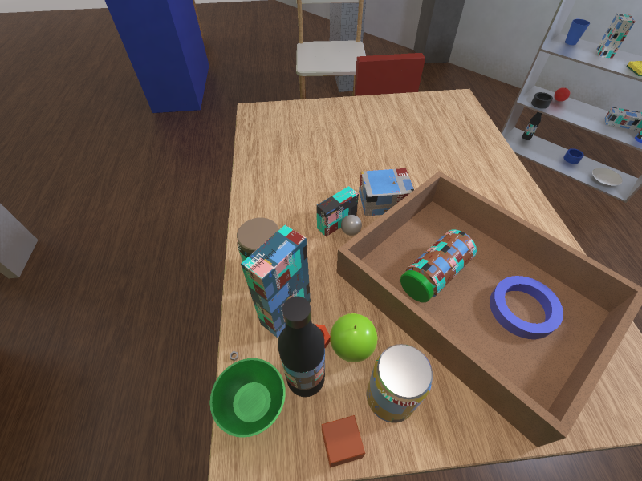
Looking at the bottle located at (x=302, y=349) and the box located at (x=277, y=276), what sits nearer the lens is the bottle.
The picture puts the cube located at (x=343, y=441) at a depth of 46.1 cm.
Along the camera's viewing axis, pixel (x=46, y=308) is 166.4 cm out.
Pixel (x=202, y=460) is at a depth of 127.9 cm.
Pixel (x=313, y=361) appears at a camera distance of 43.3 cm.
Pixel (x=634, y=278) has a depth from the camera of 173.6 cm.
